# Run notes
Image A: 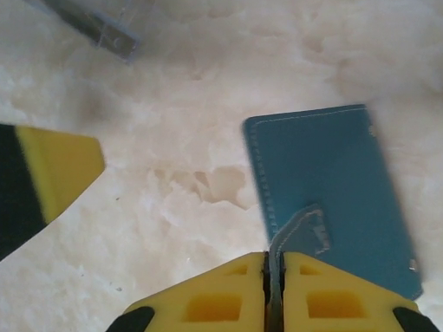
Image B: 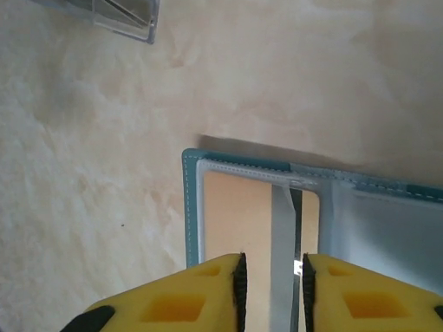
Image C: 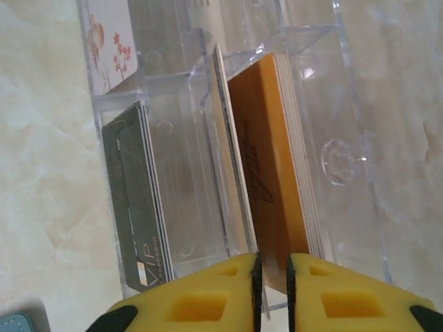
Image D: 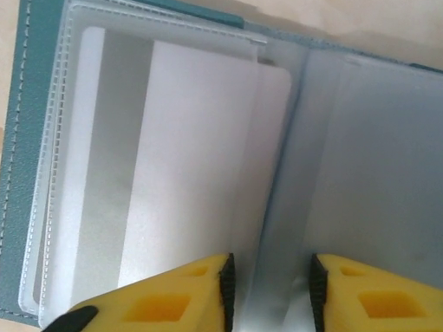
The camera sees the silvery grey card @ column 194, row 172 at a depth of 4 inches.
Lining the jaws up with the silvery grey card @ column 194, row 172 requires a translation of 1 inch left and 1 inch up.
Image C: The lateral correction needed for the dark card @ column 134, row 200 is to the left.
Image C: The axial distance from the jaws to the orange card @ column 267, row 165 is 1 inch.
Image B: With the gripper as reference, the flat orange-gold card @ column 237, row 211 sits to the left.
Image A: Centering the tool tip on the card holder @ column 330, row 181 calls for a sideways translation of 1 inch right.
